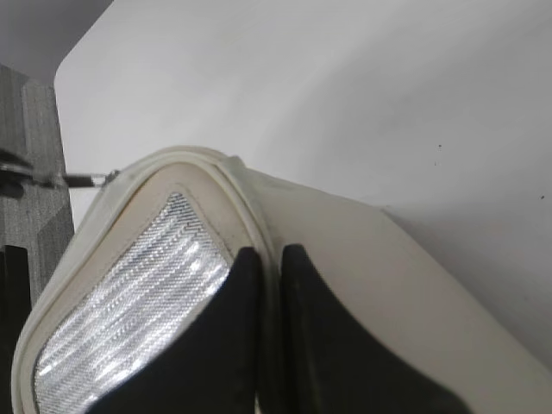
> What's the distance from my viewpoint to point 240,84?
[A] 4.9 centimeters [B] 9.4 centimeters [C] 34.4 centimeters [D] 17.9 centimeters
C
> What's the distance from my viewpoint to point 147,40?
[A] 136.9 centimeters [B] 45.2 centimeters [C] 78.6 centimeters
B
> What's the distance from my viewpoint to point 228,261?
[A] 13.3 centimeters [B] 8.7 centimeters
A
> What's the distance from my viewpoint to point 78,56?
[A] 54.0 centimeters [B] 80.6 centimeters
A
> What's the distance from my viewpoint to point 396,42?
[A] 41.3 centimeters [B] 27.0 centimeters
B
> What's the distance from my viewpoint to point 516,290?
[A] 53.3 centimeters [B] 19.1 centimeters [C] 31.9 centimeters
B
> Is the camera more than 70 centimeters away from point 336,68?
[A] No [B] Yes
A
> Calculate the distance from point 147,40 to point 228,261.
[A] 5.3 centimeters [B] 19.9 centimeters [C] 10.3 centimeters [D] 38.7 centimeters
D
